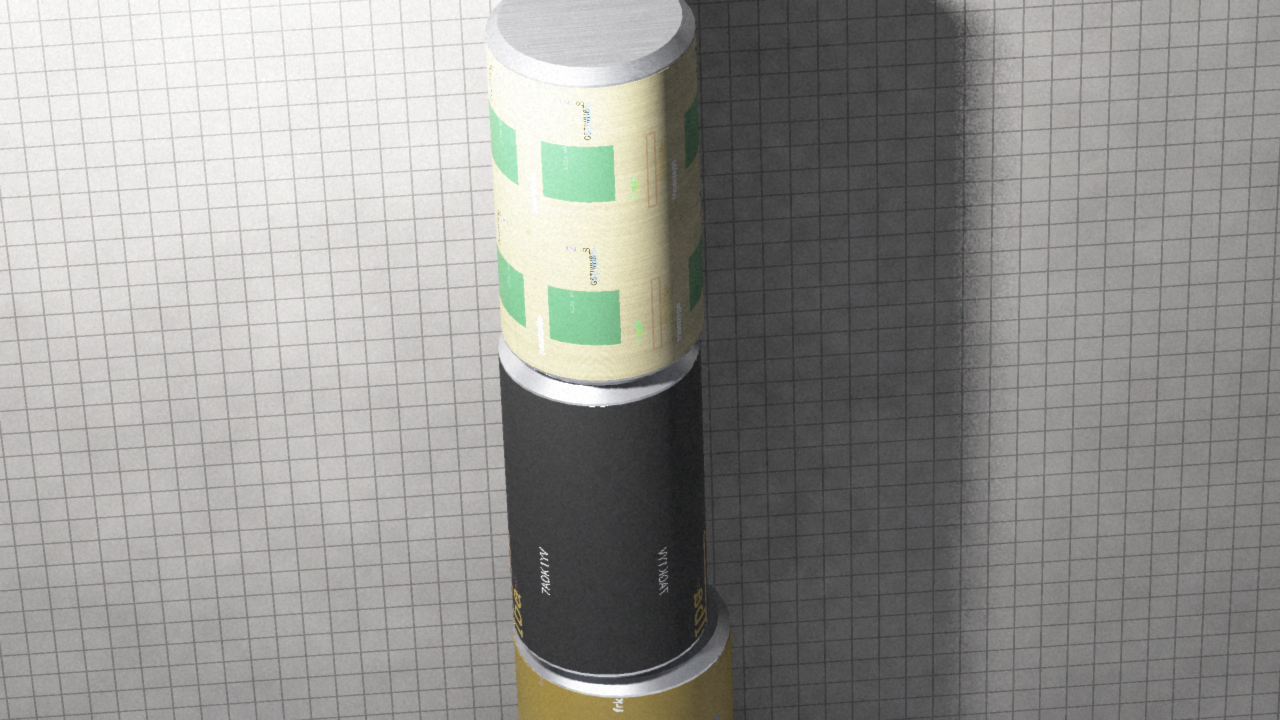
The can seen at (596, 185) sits 1.66 meters from the camera.
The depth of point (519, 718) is 1.83 meters.
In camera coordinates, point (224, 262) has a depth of 1.79 meters.
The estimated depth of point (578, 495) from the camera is 1.73 meters.
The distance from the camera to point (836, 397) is 1.84 meters.
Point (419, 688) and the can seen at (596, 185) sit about 0.31 meters from each other.
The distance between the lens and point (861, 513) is 1.88 meters.
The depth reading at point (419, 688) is 1.91 meters.
